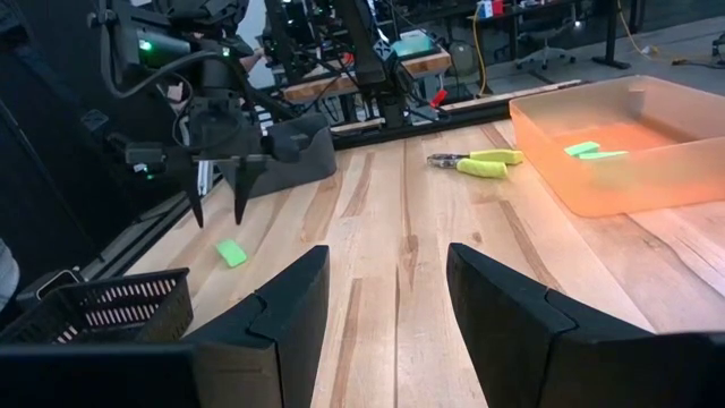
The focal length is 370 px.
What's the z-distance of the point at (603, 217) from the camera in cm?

36.5 cm.

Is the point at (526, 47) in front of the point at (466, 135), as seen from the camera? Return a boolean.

False

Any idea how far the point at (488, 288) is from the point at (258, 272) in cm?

36.6 cm.

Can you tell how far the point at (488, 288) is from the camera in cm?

8.5 cm.

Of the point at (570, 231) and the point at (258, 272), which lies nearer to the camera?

The point at (570, 231).

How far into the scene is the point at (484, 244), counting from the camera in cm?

37.1 cm.

